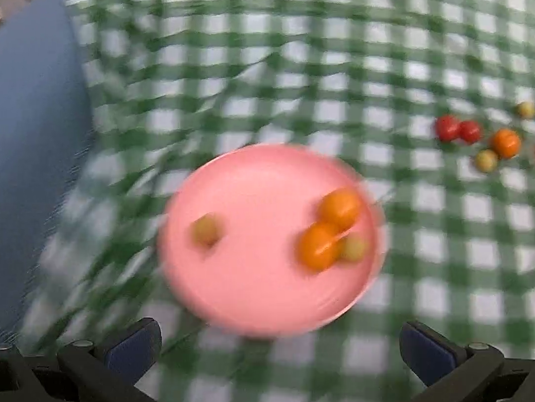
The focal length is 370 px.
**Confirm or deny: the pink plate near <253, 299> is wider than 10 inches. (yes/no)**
no

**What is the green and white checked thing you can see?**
A gingham cloth

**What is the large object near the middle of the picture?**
It is a round pink plate with a few small round items on it.

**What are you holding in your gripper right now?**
I'm not holding anything; my gripper is open and empty.

